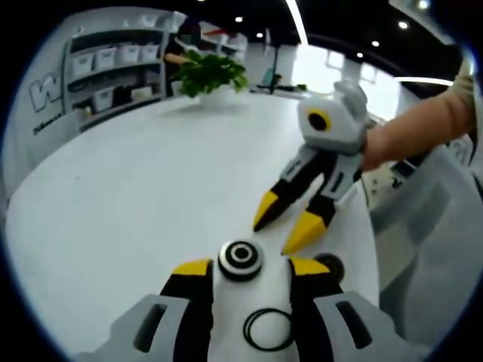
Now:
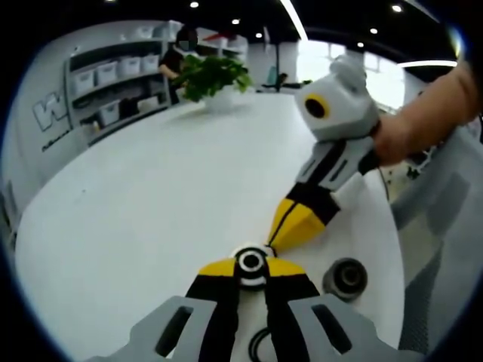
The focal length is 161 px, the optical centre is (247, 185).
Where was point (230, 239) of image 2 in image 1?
[223, 230]
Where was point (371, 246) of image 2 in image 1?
[349, 244]
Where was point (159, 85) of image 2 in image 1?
[155, 76]
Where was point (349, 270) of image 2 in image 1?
[328, 264]
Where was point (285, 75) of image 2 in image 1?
[280, 77]
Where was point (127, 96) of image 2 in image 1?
[122, 83]
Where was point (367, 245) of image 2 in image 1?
[345, 244]
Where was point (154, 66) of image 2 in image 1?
[152, 56]
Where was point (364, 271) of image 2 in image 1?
[341, 265]
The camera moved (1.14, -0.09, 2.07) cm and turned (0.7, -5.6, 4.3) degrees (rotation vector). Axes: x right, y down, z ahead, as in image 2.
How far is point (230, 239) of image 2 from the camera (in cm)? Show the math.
Same point in image 1: (223, 230)
Lens distortion: small
With the camera's turn undone = (223, 230) rotated by (-0.7, 5.6, -4.3) degrees = (242, 233)
Shift in x = 242 - 230 = 12 px
Pixels from centre = 242 - 247 = -5 px
Depth = (focal length · move right - pixels from centre · move ahead) / shift = (161 · 1.14 - (-5) · 2.07) / 12 = (183.54 - (-10.35)) / 12 = 193.89 / 12 = 16.2 cm
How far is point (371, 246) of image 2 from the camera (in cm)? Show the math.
Same point in image 1: (349, 244)
Lens distortion: too large to triangulate
Depth by eye ≈ 13.5 cm
